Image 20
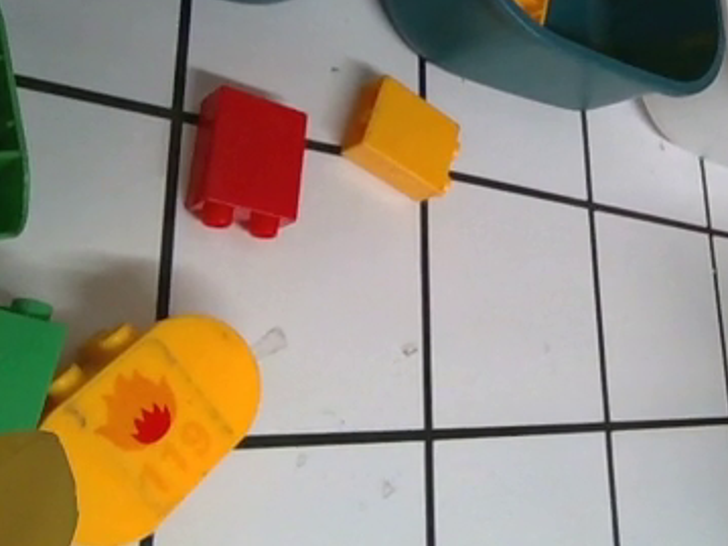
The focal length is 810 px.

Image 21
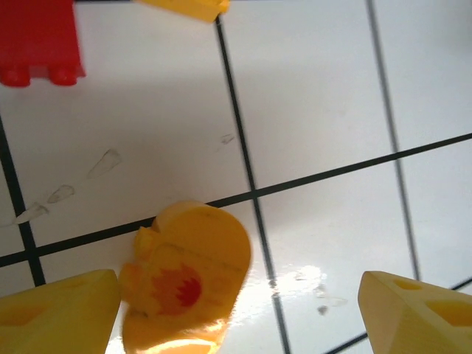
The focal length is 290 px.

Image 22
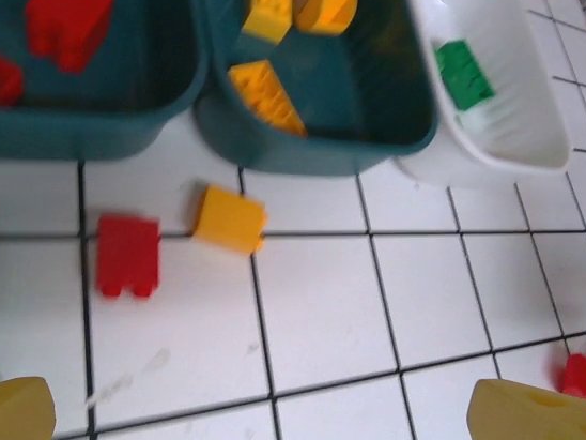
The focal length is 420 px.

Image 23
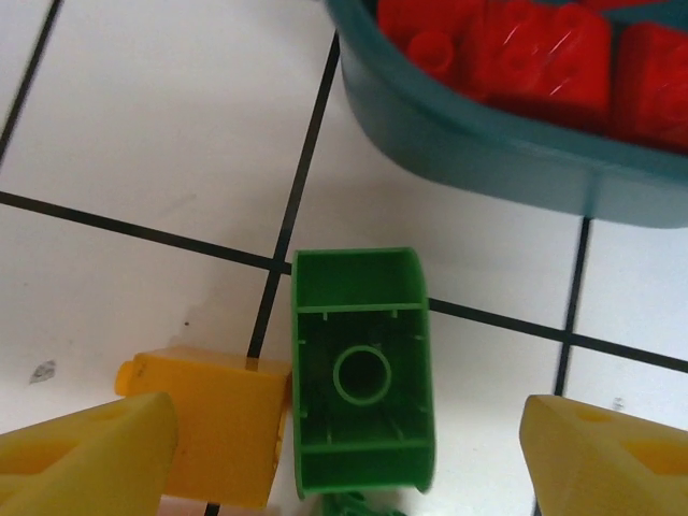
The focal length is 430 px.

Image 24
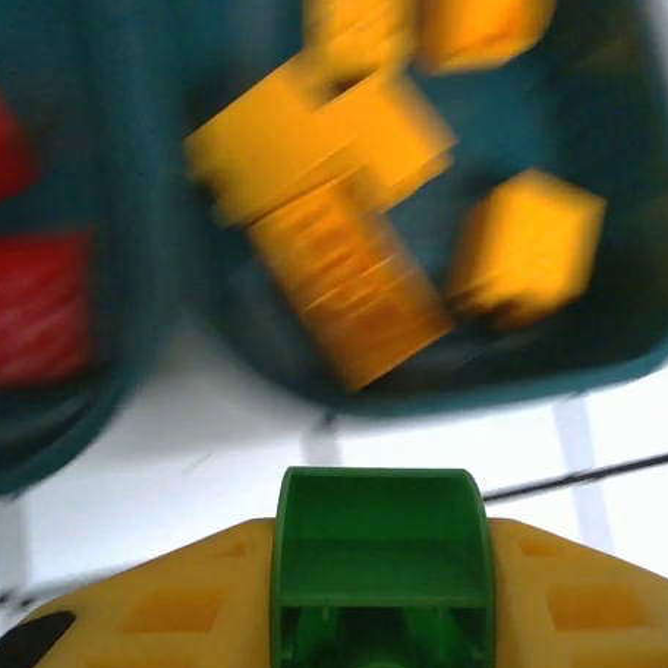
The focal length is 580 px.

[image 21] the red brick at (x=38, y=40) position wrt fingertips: Left: 0.072m / up: 0.071m / forward: 0.046m.
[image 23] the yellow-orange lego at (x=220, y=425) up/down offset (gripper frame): Down: 0.009m.
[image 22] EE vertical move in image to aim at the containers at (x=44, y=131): Up.
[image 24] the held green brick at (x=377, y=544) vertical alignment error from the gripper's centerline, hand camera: Up: 0.003m.
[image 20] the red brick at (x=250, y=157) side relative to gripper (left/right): Left.
